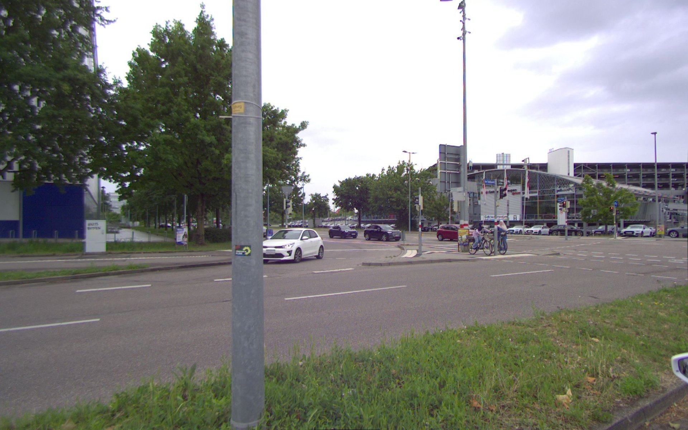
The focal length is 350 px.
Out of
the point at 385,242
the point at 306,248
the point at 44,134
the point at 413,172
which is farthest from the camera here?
the point at 413,172

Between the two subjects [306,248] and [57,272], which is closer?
[57,272]

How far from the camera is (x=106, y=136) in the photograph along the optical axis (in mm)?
19841

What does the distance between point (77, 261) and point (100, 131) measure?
10.4 m

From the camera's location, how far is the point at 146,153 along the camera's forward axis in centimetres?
2038

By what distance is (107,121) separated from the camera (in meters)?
19.5

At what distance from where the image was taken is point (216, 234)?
30.8m

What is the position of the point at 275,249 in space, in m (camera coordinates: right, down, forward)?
(-2.93, 1.25, 14.58)

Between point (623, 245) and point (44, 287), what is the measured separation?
26.3 metres

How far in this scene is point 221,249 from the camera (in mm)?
19508

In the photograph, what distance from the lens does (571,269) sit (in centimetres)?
1084

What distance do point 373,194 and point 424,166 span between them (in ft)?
37.4

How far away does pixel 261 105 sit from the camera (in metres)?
2.09

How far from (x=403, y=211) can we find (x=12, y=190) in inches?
2125

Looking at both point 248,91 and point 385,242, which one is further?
point 385,242

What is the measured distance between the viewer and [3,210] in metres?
23.9

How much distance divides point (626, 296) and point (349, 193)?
215 ft

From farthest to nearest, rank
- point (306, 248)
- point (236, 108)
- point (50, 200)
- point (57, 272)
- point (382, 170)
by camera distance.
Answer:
point (382, 170) > point (50, 200) > point (306, 248) > point (57, 272) > point (236, 108)

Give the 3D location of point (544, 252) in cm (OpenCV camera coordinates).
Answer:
(949, 161, 1693)

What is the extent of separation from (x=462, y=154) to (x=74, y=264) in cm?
1849

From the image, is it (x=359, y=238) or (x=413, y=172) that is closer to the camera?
(x=359, y=238)

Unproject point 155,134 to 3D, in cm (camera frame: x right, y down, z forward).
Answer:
(-1081, -451, 1994)

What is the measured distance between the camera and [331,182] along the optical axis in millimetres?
72674
